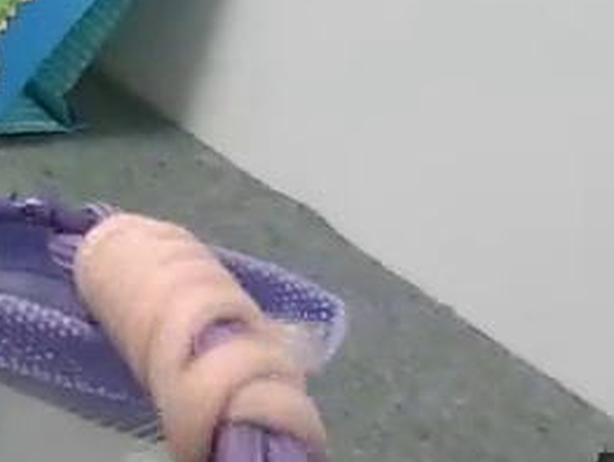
What is the depth value of pixel [589, 406]? [millimeters]
556 mm
I'd like the distance from the camera to pixel [226, 179]. [millimeters]
647 mm
Please report the distance between the lens and pixel [474, 254]. [millimeters]
586 mm
Distance of pixel [594, 294] from the lens? [millimeters]
548 mm
Along the viewing direction, how far away is pixel [85, 336]? [millimeters]
153 mm
What depth does the camera see pixel [228, 97] at? [millimeters]
664 mm
What's the distance from my viewpoint to pixel [502, 212]? [millimeters]
570 mm
